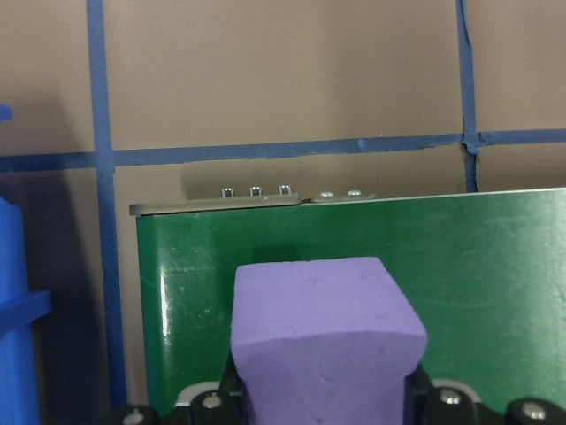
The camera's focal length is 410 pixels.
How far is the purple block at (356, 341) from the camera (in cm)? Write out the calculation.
Actual size ≈ 5.6 cm
Endpoints: (232, 341), (425, 341)
Size in the image = 425 − 232 = 193 px
Distance from the camera = focal length × actual size ÷ size in the image = 410 × 5.6 ÷ 193 = 11.9 cm
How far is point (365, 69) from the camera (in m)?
0.274
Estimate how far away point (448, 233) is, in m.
0.210
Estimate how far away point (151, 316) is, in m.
0.195
